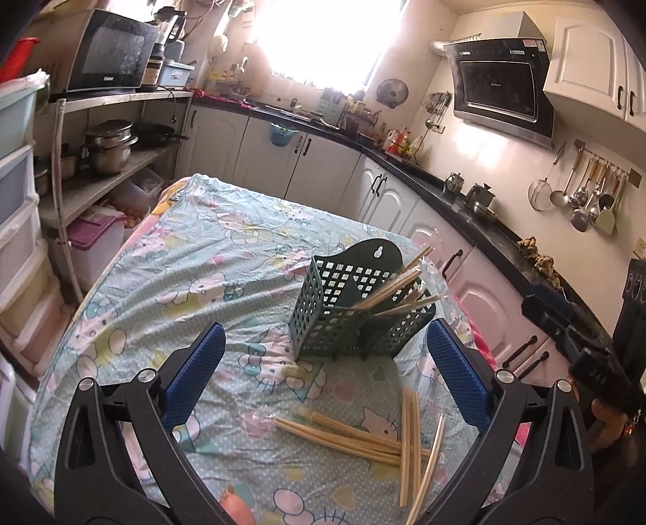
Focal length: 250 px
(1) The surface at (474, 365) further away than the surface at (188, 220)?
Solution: No
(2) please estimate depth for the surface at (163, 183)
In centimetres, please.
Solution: 119.0 cm
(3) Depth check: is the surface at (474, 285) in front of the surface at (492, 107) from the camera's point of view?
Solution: Yes
